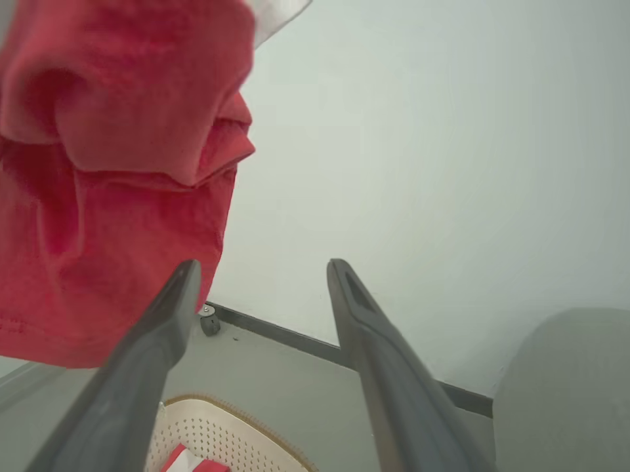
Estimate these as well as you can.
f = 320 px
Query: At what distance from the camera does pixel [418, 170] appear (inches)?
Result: I'd estimate 22.6 in.
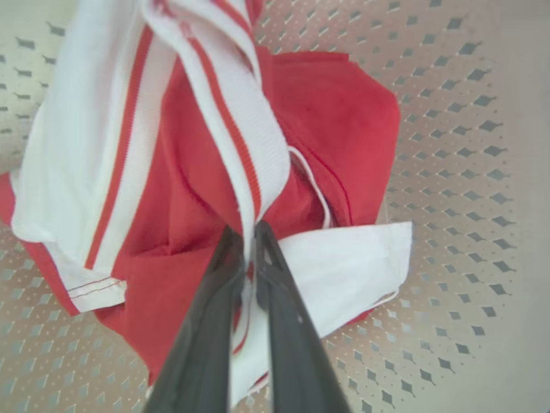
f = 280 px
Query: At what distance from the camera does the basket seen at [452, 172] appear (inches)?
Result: I'd estimate 6.1 in.
